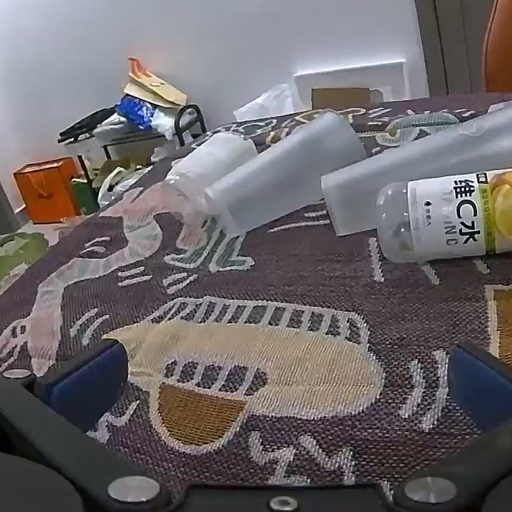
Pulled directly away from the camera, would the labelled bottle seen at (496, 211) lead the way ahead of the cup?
No

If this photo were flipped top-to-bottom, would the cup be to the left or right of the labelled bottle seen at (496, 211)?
Left

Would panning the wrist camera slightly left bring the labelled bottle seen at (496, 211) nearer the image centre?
No

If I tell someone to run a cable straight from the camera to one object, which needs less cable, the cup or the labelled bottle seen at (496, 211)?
The labelled bottle

